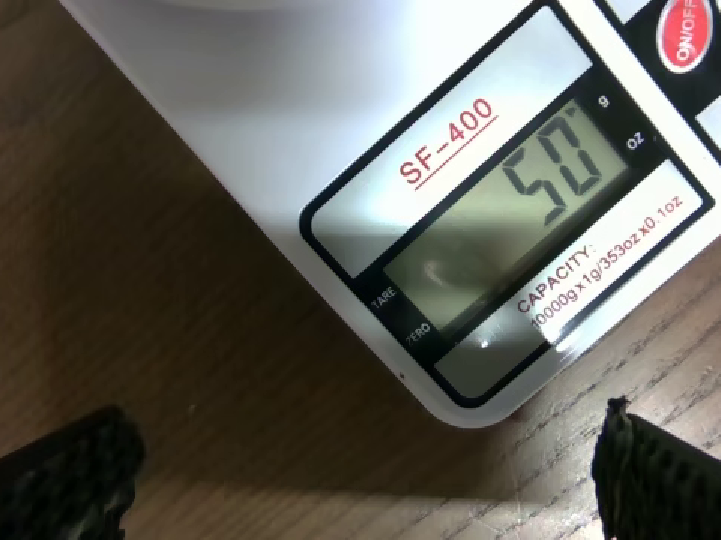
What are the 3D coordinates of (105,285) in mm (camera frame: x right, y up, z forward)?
(-66, -4, 127)

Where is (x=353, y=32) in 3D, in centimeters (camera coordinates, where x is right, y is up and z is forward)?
(-0.1, 4.7, 9.5)

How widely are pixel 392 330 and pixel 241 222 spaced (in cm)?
4.9

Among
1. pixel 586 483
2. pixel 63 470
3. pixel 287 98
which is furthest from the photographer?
pixel 586 483

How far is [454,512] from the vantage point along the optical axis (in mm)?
121

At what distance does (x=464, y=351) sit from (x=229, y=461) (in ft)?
0.224

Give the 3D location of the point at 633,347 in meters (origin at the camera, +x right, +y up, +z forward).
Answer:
(0.066, -0.019, 0.117)

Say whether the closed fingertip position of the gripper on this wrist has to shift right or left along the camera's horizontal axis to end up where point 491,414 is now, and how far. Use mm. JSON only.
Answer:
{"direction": "right", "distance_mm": 27}

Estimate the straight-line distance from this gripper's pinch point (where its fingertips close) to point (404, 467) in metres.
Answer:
0.032

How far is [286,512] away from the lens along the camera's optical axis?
12.4 centimetres

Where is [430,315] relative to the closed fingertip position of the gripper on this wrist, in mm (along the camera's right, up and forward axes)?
(13, 24, 6)

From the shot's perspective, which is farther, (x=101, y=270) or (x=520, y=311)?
(x=101, y=270)

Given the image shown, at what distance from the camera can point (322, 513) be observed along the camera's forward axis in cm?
12.4

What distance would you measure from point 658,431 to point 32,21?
0.170m

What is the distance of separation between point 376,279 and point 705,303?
0.081 metres

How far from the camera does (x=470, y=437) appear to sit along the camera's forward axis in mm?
120

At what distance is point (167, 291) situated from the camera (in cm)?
12.6

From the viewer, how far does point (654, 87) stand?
0.096 m

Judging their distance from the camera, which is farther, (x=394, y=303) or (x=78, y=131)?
(x=78, y=131)

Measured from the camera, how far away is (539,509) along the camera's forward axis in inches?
4.69

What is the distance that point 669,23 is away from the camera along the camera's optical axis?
9.5 centimetres

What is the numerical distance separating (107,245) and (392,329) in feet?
0.258

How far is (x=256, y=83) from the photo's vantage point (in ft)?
0.318

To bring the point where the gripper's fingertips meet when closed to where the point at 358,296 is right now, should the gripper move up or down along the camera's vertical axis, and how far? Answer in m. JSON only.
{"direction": "up", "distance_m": 0.028}

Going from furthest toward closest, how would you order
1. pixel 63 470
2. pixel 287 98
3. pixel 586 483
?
pixel 586 483
pixel 287 98
pixel 63 470

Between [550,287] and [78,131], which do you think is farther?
[78,131]

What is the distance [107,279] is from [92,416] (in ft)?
0.118
